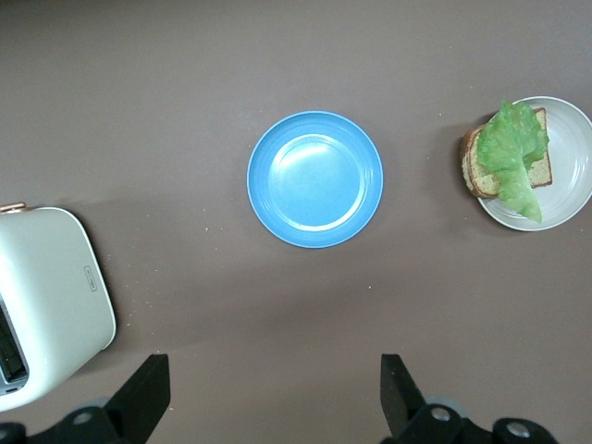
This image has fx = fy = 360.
how far is the lettuce at pixel 513,153 from the beige plate at pixel 569,190 in real life
Roughly is fine.
Approximately 0.14 metres.

is the lettuce at pixel 513,153 further away than 0.4 metres from cam
Yep.

In three-dimensional space, how far apart are pixel 345,275 and pixel 131,326? Roughly is fine.
Approximately 0.35 metres.

How far from pixel 307,18 is pixel 51,235? Roughly is fine.
Approximately 0.46 metres.

The beige plate at pixel 569,190 is how far from the camera? Roughly is fine.
Approximately 0.54 metres.

Need depth of pixel 345,275 from the camera. Roughly is fine.
Approximately 0.56 metres.

Can you see whether pixel 422,104 or pixel 51,235 is farther from the camera?
Pixel 422,104.

